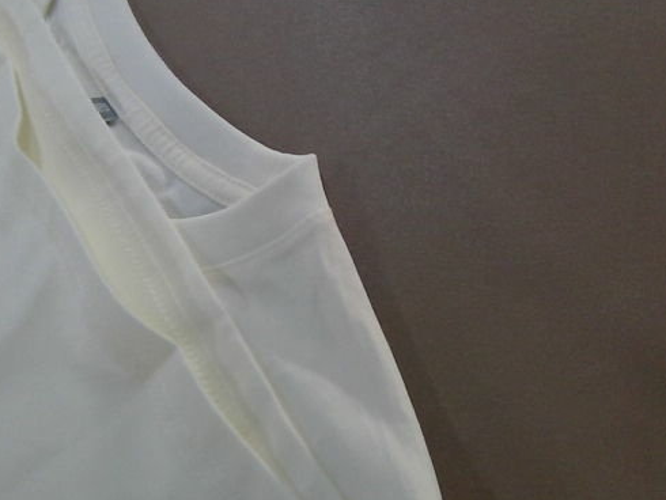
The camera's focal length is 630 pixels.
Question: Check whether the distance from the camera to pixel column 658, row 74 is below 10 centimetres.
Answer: no

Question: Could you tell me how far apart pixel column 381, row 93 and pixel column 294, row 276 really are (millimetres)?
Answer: 79 millimetres

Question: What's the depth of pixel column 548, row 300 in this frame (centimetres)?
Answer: 19.9 centimetres

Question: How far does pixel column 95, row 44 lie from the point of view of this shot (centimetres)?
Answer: 27.4 centimetres

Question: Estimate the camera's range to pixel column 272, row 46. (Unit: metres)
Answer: 0.256 metres

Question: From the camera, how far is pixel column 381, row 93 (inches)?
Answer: 9.3 inches

